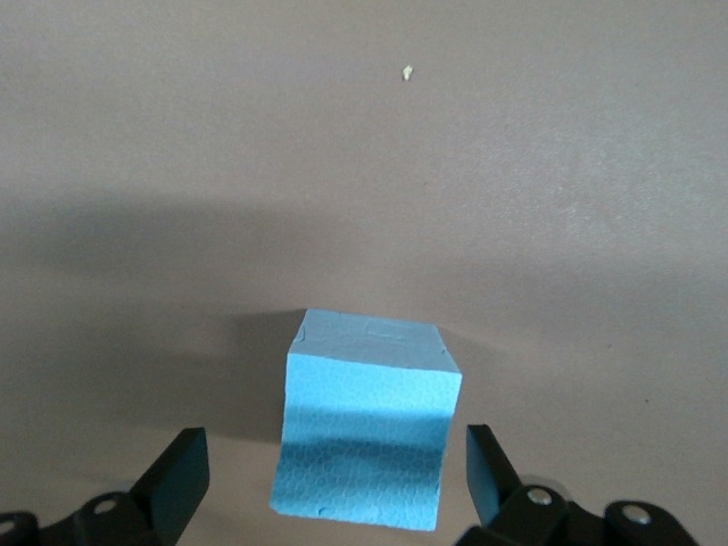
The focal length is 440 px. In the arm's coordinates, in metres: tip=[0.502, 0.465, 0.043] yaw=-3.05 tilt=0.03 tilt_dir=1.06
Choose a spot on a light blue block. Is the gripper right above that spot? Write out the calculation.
Light blue block: pixel (372, 383)
Spot straight below the gripper: (337, 435)
Error right in the picture ≈ 0.013 m
Error up in the picture ≈ 0.028 m
Picture right, in the arm's axes = (cos(yaw), sin(yaw)) = (cos(-3.05), sin(-3.05)) = (-0.996, -0.091)
Picture up, in the arm's axes = (-sin(yaw), cos(yaw)) = (0.091, -0.996)
Move = error right × picture right + error up × picture up = 0.013 × (-0.996, -0.091) + 0.028 × (0.091, -0.996) = (-0.010, -0.029) m
New position = tip + move = (0.502, 0.465) + (-0.010, -0.029) = (0.492, 0.436) m
Distance to move = √((-0.010)² + (-0.029)²) = 0.031 m
Lined up (within 0.02 m)? 0.031 ≥ 0.02, so no
